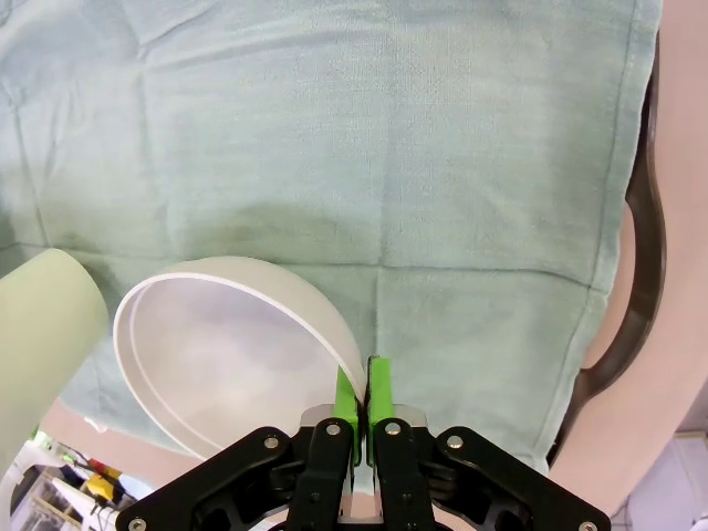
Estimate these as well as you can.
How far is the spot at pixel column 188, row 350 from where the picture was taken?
approximately 176 mm

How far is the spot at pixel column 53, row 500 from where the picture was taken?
approximately 2183 mm

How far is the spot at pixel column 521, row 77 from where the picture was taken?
approximately 127 mm

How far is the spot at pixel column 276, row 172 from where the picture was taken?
approximately 163 mm

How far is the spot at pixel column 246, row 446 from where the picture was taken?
approximately 99 mm

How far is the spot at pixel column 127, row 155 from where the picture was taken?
approximately 172 mm

